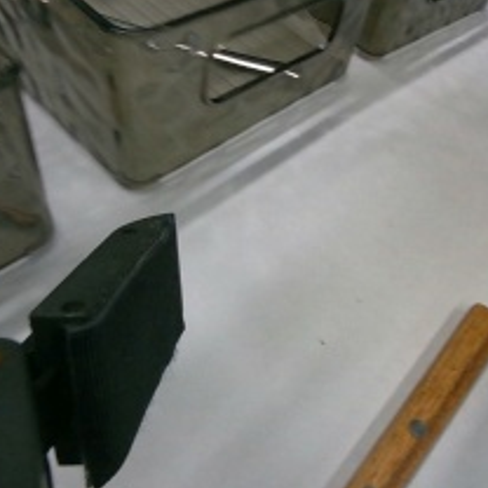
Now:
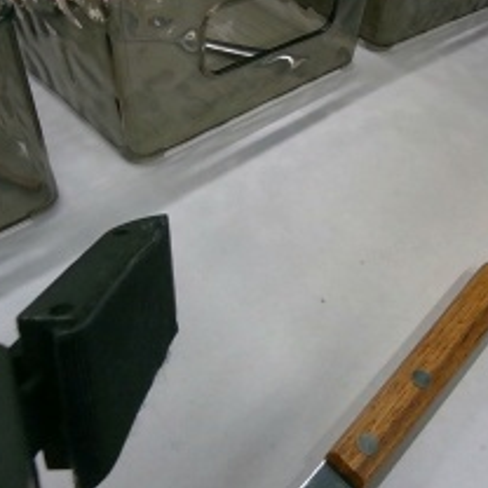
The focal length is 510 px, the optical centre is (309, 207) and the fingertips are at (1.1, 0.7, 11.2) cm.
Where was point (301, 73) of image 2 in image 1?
[297, 89]
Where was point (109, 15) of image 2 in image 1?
[115, 56]
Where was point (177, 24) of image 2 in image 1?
[182, 59]
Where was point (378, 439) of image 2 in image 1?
out of view
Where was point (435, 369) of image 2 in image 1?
[430, 418]
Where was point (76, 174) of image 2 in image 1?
[70, 202]
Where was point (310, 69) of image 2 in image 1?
[306, 84]
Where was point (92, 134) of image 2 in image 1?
[84, 155]
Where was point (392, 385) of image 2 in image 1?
[388, 436]
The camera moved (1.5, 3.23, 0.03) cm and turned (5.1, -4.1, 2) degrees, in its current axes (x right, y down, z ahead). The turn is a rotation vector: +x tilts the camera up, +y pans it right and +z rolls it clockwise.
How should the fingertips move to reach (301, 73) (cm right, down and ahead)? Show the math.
Match in image 1: (297, 89)
Lens distortion: small
Corrected for the turn = (297, 89) rotated by (-5.1, 4.1, -2) degrees = (330, 136)
Parallax in y = 136 - 73 = 63 px
Pixels from centre = 136 - 207 = -71 px
Depth = (focal length × move down - pixels from centre × move ahead) / parallax = (510 × 3.23 - (-71) × 0.03) / 63 = (1647.3 - (-2.13)) / 63 = 1649.43 / 63 = 26.2 cm
Right of the camera = (x - centre x) × depth / focal length = (301 - 309) × 26.2 / 510 = -0.4 cm
Down from the camera = (y - centre y) × depth / focal length = (73 - 207) × 26.2 / 510 = -6.9 cm
From the fingertips = (right, down, depth) - fingertips = (-0.4, -6.9, 26.2) - (1.1, 0.7, 11.2) = (-1.5, -7.6, 15.0) cm
Would closing now pinch that exact spot? no
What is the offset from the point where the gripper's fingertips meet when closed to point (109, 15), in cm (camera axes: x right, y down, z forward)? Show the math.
Match in image 1: (115, 56)
Lens distortion: small
Corrected for the turn = (115, 56) rotated by (-5.1, 4.1, -2) degrees = (155, 113)
Parallax in y = 113 - 15 = 98 px
Pixels from centre = 113 - 207 = -94 px
Depth = (focal length × move down - pixels from centre × move ahead) / parallax = (510 × 3.23 - (-94) × 0.03) / 98 = (1647.3 - (-2.82)) / 98 = 1650.12 / 98 = 16.8 cm
Right of the camera = (x - centre x) × depth / focal length = (109 - 309) × 16.8 / 510 = -6.6 cm
Down from the camera = (y - centre y) × depth / focal length = (15 - 207) × 16.8 / 510 = -6.3 cm
From the fingertips = (right, down, depth) - fingertips = (-6.6, -6.3, 16.8) - (1.1, 0.7, 11.2) = (-7.7, -7.0, 5.6) cm
Would closing now pinch that exact spot? no
